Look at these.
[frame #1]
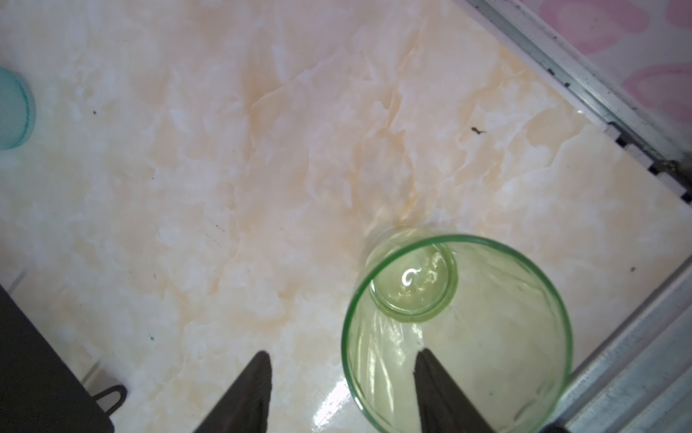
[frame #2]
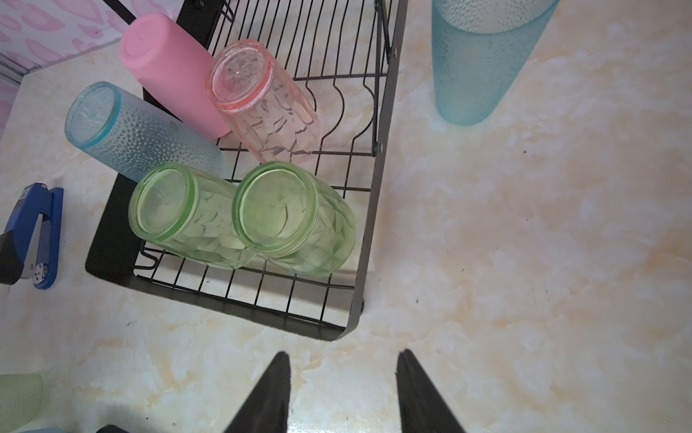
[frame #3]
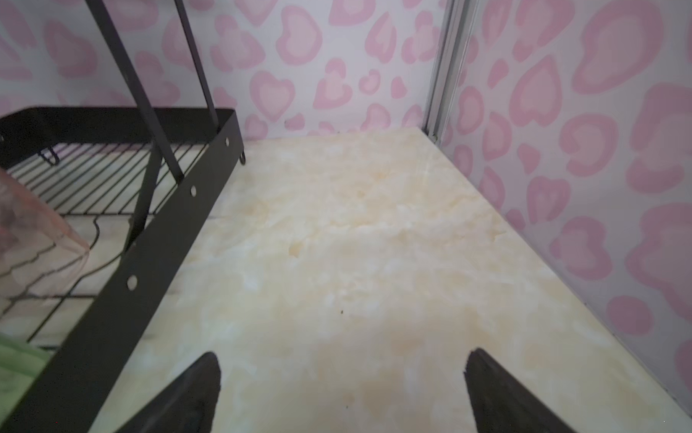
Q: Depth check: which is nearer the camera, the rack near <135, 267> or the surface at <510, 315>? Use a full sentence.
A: Of the rack near <135, 267> and the surface at <510, 315>, nearest the camera position is the rack near <135, 267>.
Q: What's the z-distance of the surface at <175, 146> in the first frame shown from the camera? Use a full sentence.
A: Along the camera's viewing axis, the surface at <175, 146> in the first frame shown is 18.7 centimetres out.
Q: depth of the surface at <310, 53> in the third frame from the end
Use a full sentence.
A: The camera sees the surface at <310, 53> in the third frame from the end at a depth of 17.5 centimetres.
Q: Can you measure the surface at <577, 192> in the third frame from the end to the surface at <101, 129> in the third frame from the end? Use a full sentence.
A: The segment joining the surface at <577, 192> in the third frame from the end and the surface at <101, 129> in the third frame from the end has a length of 34.1 centimetres.
